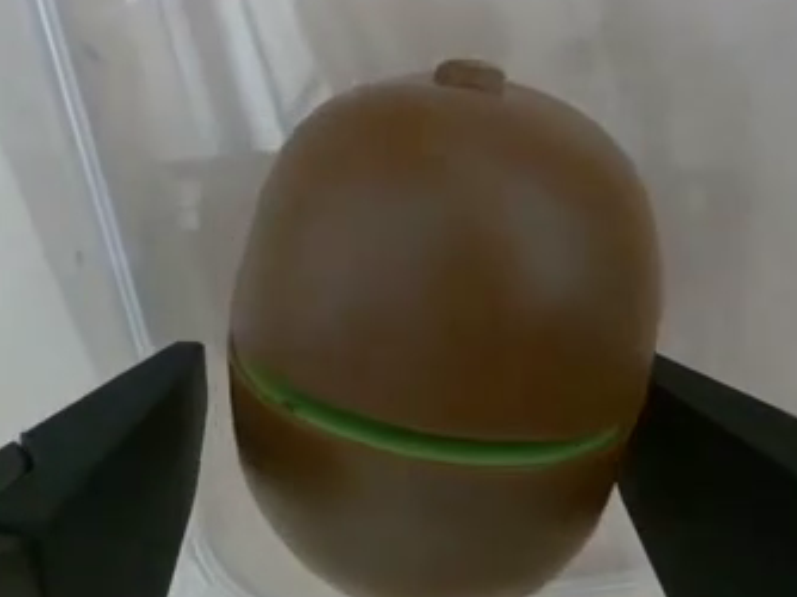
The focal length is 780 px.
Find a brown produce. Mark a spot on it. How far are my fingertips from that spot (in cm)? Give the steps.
Where the fingertips would meet: at (409, 384), depth: about 11.0 cm
Brown produce: at (445, 304), depth: about 8.4 cm
Forward = object depth - fingertip depth = 8.4 - 11.0 = -2.6 cm
Right of the fingertips: about 0.1 cm
Down from the fingertips: about -1.3 cm
Distance = sqrt(forward^2 + right^2 + down^2) = sqrt((-2.6)^2 + 0.1^2 + (-1.3)^2) = 2.9 cm
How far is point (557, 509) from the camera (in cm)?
8.8
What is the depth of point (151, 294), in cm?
13.0
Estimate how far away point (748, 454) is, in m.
0.074
